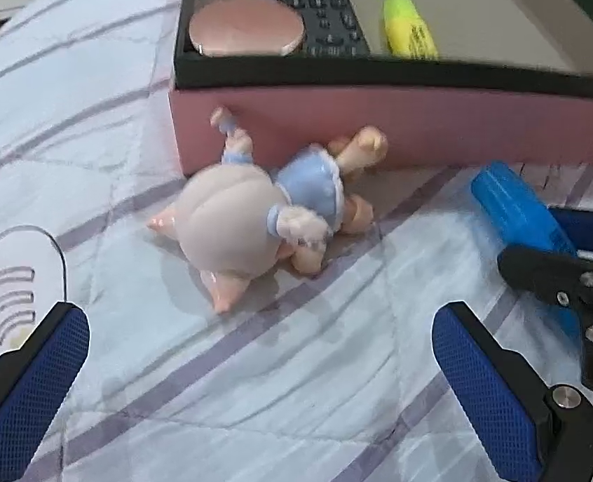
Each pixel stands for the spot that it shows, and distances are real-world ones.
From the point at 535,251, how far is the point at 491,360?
8.0cm

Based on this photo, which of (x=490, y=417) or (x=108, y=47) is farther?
(x=108, y=47)

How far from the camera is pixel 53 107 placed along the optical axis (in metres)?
0.181

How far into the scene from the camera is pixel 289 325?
145 millimetres

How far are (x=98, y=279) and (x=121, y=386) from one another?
0.132 ft

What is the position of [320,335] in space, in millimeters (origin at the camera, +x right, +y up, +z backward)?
(8, -32, -144)

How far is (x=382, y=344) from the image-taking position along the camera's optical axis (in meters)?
0.145

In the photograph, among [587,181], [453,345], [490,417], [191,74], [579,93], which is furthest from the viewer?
[587,181]

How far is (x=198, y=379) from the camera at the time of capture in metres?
0.131

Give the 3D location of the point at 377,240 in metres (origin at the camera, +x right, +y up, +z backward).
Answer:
(0.032, 0.000, -0.168)

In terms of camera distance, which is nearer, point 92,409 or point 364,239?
point 92,409

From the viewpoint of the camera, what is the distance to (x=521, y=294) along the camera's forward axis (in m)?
0.161

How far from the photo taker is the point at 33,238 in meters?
0.145

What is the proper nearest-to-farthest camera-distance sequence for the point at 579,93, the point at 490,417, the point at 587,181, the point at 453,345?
the point at 490,417 → the point at 453,345 → the point at 579,93 → the point at 587,181

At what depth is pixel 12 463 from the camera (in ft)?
0.209

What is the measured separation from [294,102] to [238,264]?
0.198 feet

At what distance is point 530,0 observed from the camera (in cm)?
28.5

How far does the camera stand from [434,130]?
0.169m

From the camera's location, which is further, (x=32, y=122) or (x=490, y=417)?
(x=32, y=122)

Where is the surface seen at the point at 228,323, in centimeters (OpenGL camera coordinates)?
(-2.2, -2.8, -14.2)

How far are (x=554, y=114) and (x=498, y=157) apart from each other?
3.5 cm

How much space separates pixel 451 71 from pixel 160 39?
0.163 meters

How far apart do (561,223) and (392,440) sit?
11.3 centimetres
